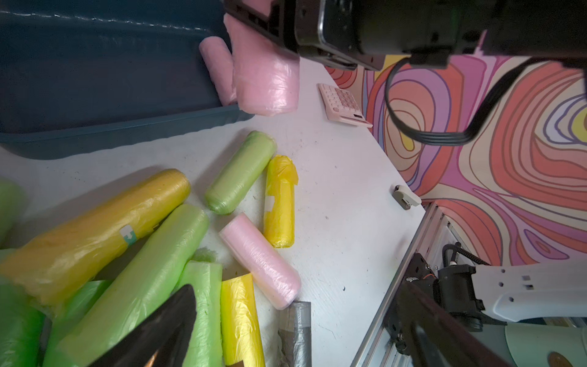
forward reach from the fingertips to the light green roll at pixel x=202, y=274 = 0.10 m
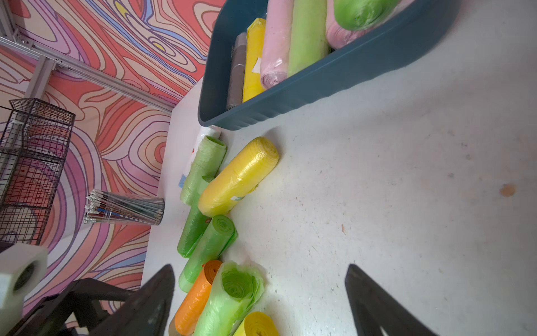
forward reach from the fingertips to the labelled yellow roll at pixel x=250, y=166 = 0.17 m
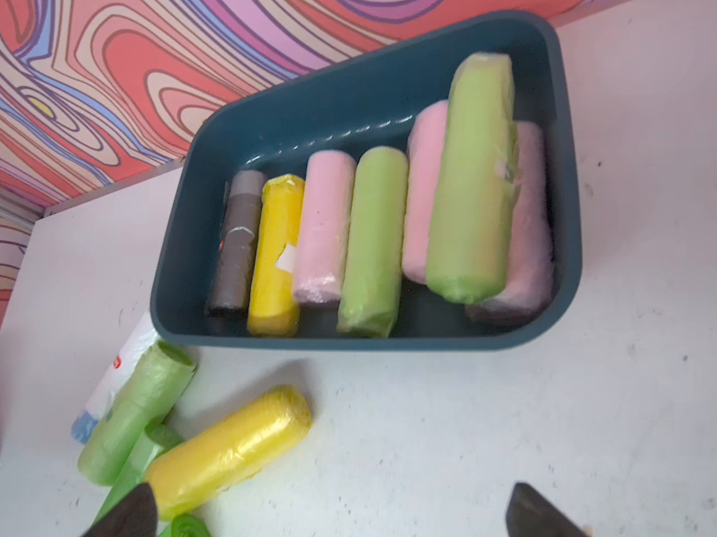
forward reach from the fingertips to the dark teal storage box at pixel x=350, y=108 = 0.36 m
